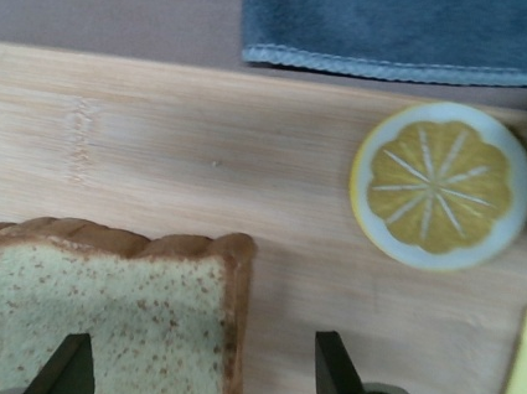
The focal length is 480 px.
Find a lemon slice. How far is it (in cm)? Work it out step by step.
Pixel: (440, 182)
Edge pixels: (442, 103), (442, 269)
Size in pixels = 269 - 103 = 166 px
Real size ≈ 5.8 cm
Depth = focal length · real size / size in pixels = 480 · 5.8 / 166 = 16.8 cm
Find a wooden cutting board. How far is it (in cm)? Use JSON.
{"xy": [151, 149], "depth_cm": 18.7}
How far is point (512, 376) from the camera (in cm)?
17.0
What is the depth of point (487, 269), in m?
0.166
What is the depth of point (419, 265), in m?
0.169
